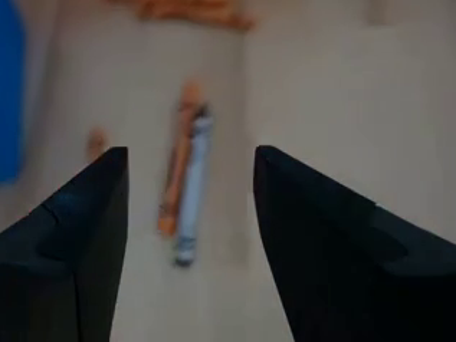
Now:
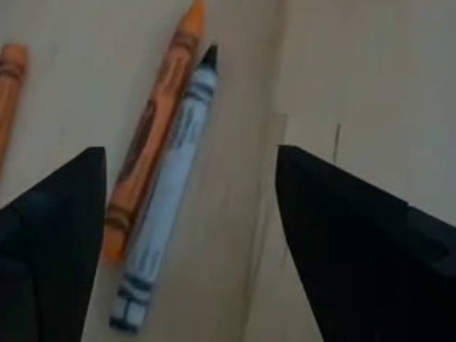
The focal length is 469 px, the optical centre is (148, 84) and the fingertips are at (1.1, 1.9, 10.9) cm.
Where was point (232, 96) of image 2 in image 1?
[220, 131]
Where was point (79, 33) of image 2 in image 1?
[129, 114]
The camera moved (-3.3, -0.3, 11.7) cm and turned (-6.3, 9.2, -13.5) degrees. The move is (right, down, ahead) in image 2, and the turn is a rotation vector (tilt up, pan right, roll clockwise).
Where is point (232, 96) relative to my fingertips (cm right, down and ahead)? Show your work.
In image 1: (220, 131)
Lens distortion: small
With the camera's turn undone = (220, 131) rotated by (6.3, -9.2, 13.5) degrees = (138, 86)
Shift in x = 138 - 232 = -94 px
Pixels from centre = 138 - 148 = -10 px
Depth = (focal length × move right - pixels from centre × move ahead) / shift = (469 × (-3.3) - (-10) × 11.7) / (-94) = (-1547.7 - (-117)) / (-94) = -1430.7 / (-94) = 15.2 cm
Right of the camera = (x - centre x) × depth / focal length = (232 - 148) × 15.2 / 469 = 2.7 cm
Down from the camera = (y - centre y) × depth / focal length = (96 - 84) × 15.2 / 469 = 0.4 cm
Offset = (right, down, depth) - fingertips = (2.7, 0.4, 15.2) - (1.1, 1.9, 10.9) = (1.6, -1.5, 4.3) cm
Between the fingers? no
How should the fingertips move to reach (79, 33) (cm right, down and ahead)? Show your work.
In image 1: (129, 114)
Lens distortion: small
With the camera's turn undone = (129, 114) rotated by (6.3, -9.2, 13.5) degrees = (53, 48)
Shift in x = 53 - 79 = -26 px
Pixels from centre = 53 - 148 = -95 px
Depth = (focal length × move right - pixels from centre × move ahead) / shift = (469 × (-3.3) - (-95) × 11.7) / (-26) = (-1547.7 - (-1111.5)) / (-26) = -436.2 / (-26) = 16.8 cm
Right of the camera = (x - centre x) × depth / focal length = (79 - 148) × 16.8 / 469 = -2.5 cm
Down from the camera = (y - centre y) × depth / focal length = (33 - 84) × 16.8 / 469 = -1.8 cm
Offset = (right, down, depth) - fingertips = (-2.5, -1.8, 16.8) - (1.1, 1.9, 10.9) = (-3.6, -3.7, 5.9) cm
Between the fingers? no
